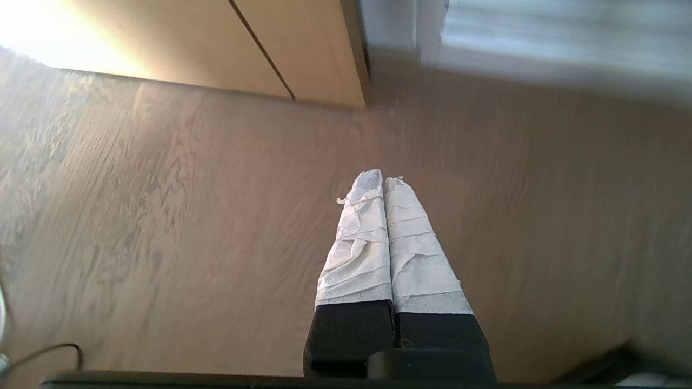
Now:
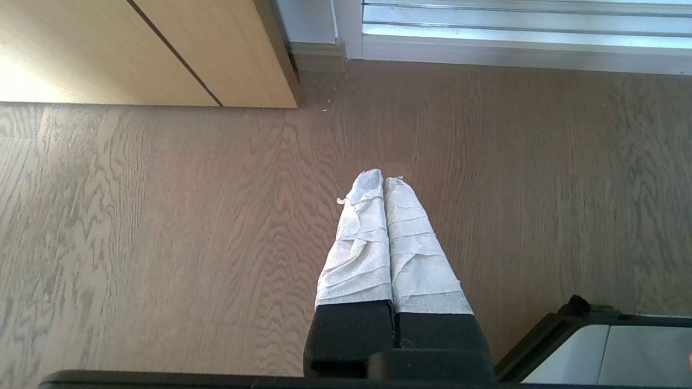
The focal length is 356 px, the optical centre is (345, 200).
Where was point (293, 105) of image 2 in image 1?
[361, 103]
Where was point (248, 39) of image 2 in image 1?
[330, 41]
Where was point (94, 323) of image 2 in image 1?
[161, 281]
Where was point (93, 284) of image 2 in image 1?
[163, 246]
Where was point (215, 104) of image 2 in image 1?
[288, 95]
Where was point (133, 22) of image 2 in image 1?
[229, 17]
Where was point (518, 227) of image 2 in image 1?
[575, 256]
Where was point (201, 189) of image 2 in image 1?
[266, 174]
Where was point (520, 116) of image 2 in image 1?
[596, 141]
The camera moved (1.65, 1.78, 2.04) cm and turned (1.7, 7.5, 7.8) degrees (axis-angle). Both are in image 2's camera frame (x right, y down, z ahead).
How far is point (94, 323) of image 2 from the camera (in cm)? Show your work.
Match in image 1: (161, 281)
Lens distortion: small
Corrected for the turn = (161, 281) rotated by (-1.7, -7.5, -7.8) degrees = (111, 329)
Parallax in x = 111 − 94 = 17 px
Pixels from centre = 111 − 345 = -234 px
Depth = (focal length × move right − pixels from centre × move ahead) / parallax = (356 × 1.65 − (-234) × 2.04) / 17 = (587.4 − (-477.36)) / 17 = 1064.76 / 17 = 62.6 cm
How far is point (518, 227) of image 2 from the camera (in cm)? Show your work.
Match in image 1: (575, 256)
Lens distortion: small
Corrected for the turn = (575, 256) rotated by (-1.7, -7.5, -7.8) degrees = (520, 236)
Parallax in y = 236 − 227 = 9 px, too small to triangulate
Estimated depth ≈ 64.5 cm
